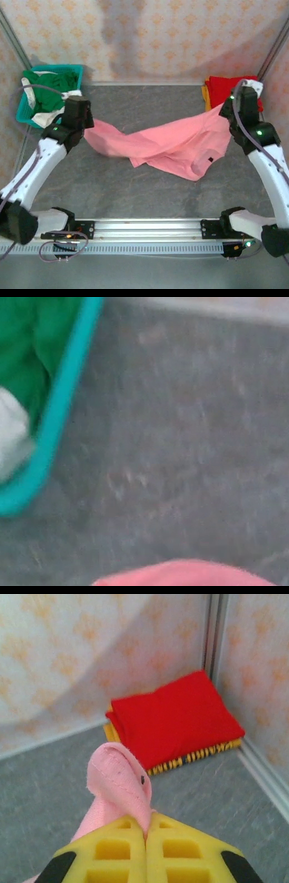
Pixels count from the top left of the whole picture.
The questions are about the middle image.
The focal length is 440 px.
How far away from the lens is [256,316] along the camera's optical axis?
0.490 metres

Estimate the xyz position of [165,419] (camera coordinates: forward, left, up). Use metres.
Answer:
(0.412, -0.019, 0.020)

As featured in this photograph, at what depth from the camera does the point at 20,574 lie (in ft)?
1.085

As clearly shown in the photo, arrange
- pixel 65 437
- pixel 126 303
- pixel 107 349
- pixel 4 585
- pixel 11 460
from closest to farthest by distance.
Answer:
pixel 4 585 → pixel 11 460 → pixel 65 437 → pixel 107 349 → pixel 126 303

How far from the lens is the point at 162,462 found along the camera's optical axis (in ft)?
1.274

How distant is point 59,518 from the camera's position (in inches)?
14.02

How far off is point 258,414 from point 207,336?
107 mm

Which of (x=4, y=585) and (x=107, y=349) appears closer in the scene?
(x=4, y=585)

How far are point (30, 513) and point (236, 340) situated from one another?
275 mm

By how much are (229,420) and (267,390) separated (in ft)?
0.180

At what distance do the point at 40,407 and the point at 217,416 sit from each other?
164 millimetres

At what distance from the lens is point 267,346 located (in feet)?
1.526

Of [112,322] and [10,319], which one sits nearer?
[10,319]

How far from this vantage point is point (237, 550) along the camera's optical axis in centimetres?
34.9

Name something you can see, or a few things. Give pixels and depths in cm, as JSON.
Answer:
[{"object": "basket", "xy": [87, 322], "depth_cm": 32.9}]

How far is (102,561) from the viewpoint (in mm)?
339

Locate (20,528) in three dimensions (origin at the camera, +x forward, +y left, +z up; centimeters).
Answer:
(35.0, 10.2, -7.2)

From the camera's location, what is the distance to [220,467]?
0.388 meters
